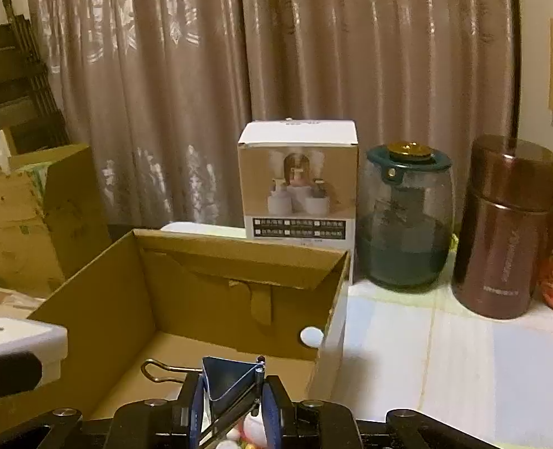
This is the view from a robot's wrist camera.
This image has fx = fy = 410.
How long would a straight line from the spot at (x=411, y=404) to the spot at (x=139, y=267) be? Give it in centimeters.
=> approx. 29.7 centimeters
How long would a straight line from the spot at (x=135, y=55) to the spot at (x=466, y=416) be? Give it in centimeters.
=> approx. 157.3 centimeters
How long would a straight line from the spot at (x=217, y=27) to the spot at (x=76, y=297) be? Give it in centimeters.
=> approx. 129.6 centimeters
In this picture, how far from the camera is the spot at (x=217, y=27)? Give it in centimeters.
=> approx. 136.1 centimeters
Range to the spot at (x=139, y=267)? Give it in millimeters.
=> approx. 406 millimeters
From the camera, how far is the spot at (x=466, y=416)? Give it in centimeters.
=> approx. 31.8 centimeters
